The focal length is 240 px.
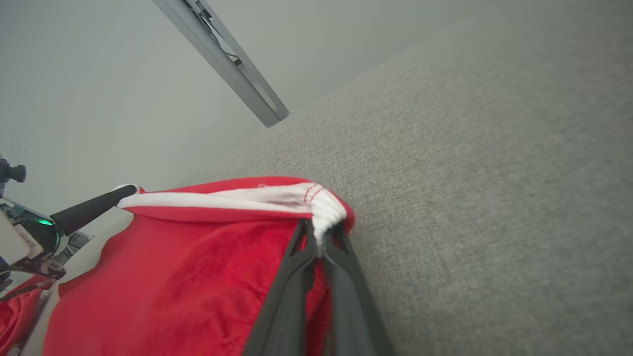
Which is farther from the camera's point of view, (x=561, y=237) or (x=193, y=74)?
(x=193, y=74)

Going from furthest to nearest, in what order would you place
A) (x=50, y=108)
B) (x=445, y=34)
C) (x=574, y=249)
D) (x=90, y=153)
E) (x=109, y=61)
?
(x=90, y=153) > (x=50, y=108) > (x=109, y=61) > (x=445, y=34) > (x=574, y=249)

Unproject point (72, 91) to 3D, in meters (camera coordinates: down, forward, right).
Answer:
(-0.235, 0.524, -0.545)

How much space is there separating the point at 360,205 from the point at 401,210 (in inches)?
0.87

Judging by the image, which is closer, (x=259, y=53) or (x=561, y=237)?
(x=561, y=237)

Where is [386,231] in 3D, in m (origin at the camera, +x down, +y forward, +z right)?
(0.016, 0.112, 0.033)

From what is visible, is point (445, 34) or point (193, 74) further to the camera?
point (193, 74)

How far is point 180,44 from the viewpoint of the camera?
0.459 metres

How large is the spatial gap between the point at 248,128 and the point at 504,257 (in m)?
0.590

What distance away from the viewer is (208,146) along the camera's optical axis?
63.3 cm

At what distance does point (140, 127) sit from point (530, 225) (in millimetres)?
742

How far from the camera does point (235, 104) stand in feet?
1.793

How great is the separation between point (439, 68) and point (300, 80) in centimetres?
39.3

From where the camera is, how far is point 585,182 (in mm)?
81

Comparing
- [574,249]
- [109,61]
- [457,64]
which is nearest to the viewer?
[574,249]

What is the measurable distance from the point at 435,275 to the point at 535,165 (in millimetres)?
60

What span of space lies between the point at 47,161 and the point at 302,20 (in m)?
0.829

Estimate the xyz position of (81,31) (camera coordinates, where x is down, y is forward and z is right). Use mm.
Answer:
(-313, 437, -443)

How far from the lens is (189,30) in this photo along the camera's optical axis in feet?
1.454

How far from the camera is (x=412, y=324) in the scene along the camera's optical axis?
0.084 meters

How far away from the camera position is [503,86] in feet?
0.422

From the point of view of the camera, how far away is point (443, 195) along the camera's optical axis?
0.108m

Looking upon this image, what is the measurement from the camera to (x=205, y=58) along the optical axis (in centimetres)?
47.8
